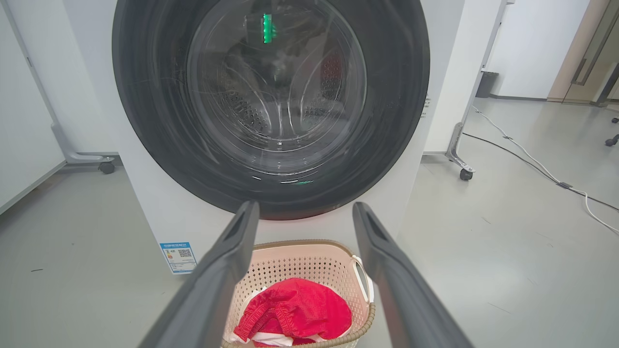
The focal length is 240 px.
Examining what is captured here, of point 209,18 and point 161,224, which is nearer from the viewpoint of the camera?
point 209,18

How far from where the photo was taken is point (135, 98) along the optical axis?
12.50 inches

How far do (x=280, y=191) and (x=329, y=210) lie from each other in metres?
0.106

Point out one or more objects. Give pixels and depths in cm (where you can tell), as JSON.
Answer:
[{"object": "basket", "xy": [300, 244], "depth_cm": 52.3}, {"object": "glass", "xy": [275, 92]}, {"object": "cable", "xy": [532, 165]}]

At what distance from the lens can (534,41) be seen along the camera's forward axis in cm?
243.0

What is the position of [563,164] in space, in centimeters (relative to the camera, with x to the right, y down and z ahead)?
(144.8, -12.8, 128.8)

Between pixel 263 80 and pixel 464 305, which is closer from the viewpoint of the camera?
pixel 263 80

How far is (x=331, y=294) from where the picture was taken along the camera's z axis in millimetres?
479

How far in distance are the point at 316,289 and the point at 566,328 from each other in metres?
0.588

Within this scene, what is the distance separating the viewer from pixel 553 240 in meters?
0.756

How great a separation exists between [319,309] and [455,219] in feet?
2.121

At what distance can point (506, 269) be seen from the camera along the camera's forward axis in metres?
0.649

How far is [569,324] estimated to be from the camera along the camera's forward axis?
513 millimetres

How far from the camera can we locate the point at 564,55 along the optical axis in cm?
252.6

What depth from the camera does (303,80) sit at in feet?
1.313

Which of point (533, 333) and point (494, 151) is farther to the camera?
point (494, 151)

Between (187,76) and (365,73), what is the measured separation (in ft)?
0.911

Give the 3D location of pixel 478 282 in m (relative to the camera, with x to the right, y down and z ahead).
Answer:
(0.444, 0.250, 0.612)
